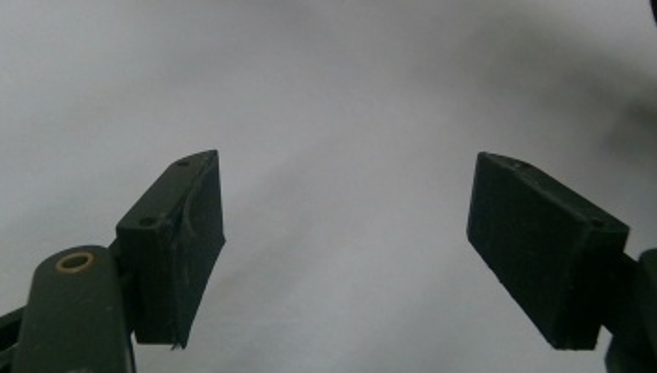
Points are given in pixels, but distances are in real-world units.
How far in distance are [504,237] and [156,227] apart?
0.246ft

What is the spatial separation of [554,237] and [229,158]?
0.411ft

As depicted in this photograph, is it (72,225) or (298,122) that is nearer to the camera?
(72,225)

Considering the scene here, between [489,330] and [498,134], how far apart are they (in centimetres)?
10.7

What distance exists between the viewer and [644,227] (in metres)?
0.227

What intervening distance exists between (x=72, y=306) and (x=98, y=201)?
0.102 m

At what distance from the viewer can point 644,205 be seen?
9.24 inches

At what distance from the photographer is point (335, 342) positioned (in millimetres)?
150

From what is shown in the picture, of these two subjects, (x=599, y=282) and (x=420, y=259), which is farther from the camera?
(x=420, y=259)

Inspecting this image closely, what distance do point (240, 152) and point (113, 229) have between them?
58mm

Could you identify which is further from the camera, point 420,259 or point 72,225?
point 420,259

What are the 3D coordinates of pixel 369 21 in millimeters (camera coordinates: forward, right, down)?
(237, 24, -97)

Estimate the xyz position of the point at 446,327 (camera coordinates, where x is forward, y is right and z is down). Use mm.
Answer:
(166, 47, 56)

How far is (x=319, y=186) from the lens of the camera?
17.7cm

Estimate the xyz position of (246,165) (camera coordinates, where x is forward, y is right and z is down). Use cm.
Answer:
(17.0, -3.5, -0.9)

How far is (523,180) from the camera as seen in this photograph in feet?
0.293

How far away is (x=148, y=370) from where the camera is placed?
12.8cm

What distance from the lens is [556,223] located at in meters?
0.080

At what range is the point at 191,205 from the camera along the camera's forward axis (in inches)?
3.20

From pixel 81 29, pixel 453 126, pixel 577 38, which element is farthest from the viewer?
pixel 577 38

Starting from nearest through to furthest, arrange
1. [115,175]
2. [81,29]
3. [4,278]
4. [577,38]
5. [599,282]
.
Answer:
[599,282] < [4,278] < [115,175] < [81,29] < [577,38]

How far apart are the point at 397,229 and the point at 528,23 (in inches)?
7.90

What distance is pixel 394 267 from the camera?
17.1cm
